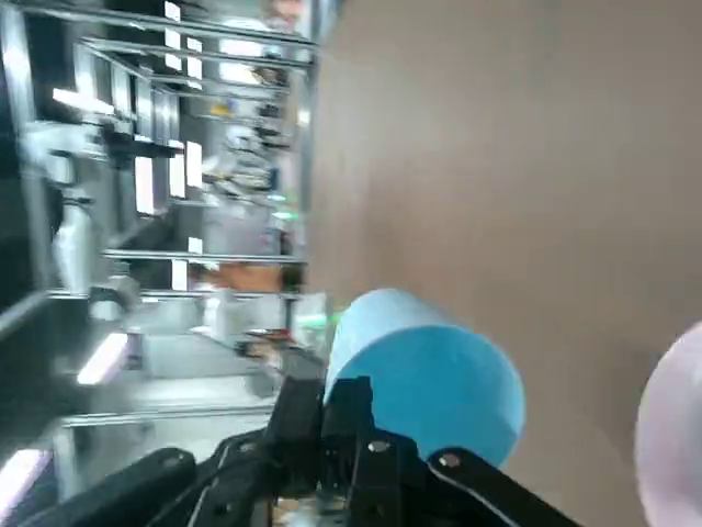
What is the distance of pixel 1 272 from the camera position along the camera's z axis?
3.741 m

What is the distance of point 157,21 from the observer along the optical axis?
1750 millimetres

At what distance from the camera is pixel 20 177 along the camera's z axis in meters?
3.928

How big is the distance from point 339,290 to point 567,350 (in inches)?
37.47

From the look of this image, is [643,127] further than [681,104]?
Yes

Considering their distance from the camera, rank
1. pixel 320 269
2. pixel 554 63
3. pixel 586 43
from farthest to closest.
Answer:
pixel 320 269 > pixel 554 63 > pixel 586 43

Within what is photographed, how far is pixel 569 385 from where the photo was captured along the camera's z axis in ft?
1.053

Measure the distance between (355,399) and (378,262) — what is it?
0.717 m

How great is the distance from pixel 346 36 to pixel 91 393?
525.2 cm

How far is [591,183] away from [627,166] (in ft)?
0.103

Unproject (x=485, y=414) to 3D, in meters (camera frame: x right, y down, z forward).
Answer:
(0.053, 0.060, 0.172)

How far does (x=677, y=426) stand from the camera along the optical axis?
223 millimetres

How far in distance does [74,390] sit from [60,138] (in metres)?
4.559

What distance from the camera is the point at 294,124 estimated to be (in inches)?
124.76

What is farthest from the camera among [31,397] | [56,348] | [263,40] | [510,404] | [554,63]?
[56,348]

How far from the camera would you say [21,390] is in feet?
12.925

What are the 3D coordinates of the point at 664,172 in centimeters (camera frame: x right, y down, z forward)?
(18.3, -5.6, 24.9)

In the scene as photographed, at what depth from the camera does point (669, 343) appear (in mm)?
243

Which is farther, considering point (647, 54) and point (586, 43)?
point (586, 43)

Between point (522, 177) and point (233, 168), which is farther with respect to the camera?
point (233, 168)

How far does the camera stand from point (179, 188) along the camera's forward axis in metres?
5.260

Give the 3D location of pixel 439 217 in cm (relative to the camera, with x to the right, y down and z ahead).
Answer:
(11.3, -6.7, 56.6)

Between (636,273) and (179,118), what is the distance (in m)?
5.930
